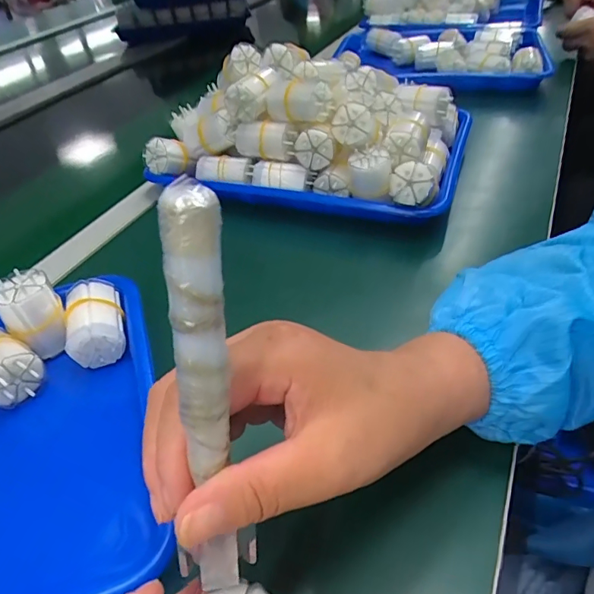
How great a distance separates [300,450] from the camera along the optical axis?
0.566 ft

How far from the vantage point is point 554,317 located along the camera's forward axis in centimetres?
23.2

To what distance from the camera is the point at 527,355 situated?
0.774 feet

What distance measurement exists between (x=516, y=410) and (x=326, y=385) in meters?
0.12

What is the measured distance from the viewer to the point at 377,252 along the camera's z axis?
486 mm

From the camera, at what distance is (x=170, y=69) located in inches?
48.09

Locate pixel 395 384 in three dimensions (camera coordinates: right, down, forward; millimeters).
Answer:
(41, 37, 198)

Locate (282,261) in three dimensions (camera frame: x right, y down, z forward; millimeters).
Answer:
(-16, -39, 525)

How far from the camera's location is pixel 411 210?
0.43 m

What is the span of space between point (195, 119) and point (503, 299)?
1.317 ft

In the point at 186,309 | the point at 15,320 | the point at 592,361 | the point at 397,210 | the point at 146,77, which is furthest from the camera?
the point at 146,77

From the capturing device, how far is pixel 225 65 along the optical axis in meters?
0.52

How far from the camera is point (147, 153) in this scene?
0.51 meters

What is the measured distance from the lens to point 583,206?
3.242 ft

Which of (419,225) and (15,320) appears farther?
(419,225)

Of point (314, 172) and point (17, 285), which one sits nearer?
point (17, 285)

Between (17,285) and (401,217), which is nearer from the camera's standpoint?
(17,285)

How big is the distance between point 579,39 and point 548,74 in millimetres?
173

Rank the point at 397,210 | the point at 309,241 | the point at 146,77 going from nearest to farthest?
the point at 397,210 < the point at 309,241 < the point at 146,77

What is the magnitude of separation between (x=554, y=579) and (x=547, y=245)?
258 millimetres

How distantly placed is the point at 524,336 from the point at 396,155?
0.876ft

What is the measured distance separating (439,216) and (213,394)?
334 mm

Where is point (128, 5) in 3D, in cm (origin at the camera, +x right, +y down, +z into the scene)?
(-39.2, -67.9, 110.5)
